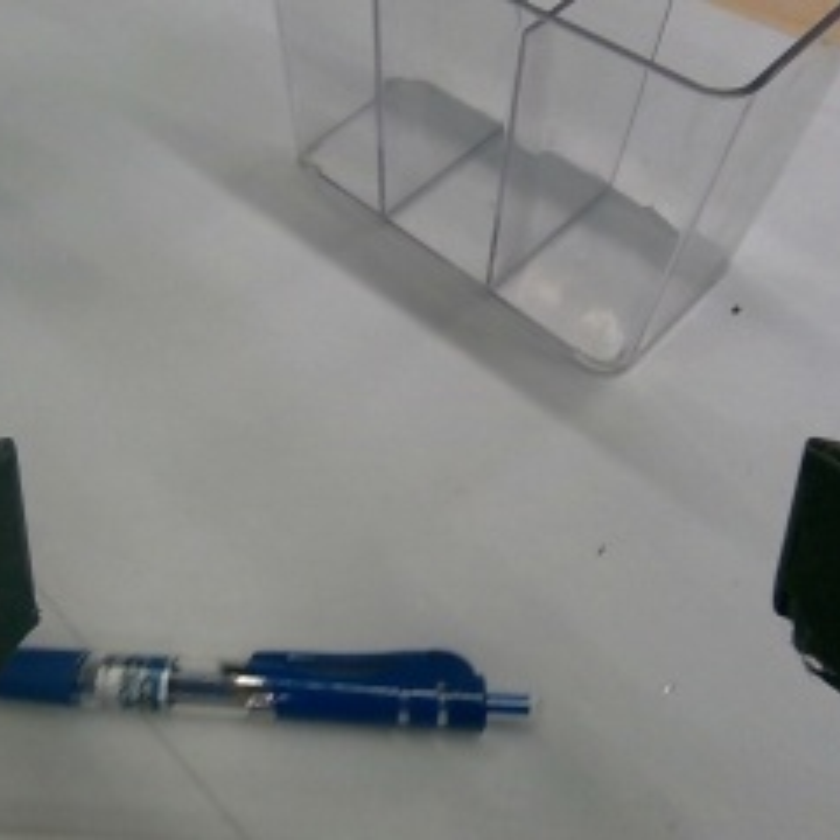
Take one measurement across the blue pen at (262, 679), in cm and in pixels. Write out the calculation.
Physical span ≈ 1.2 cm
Edge pixels: (261, 712), (264, 653)
Span in the image = √((264 - 261)² + (712 - 653)²) = 59 px
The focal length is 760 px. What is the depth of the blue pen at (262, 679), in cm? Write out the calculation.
Depth = focal length · physical span / span in the image = 760 · 1.2 / 59 = 15.5 cm
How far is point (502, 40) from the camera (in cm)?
16.0
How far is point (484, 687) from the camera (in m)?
0.15
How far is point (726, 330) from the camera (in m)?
0.20
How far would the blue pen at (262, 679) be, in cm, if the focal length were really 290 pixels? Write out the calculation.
Depth = focal length · physical span / span in the image = 290 · 1.2 / 59 = 5.9 cm
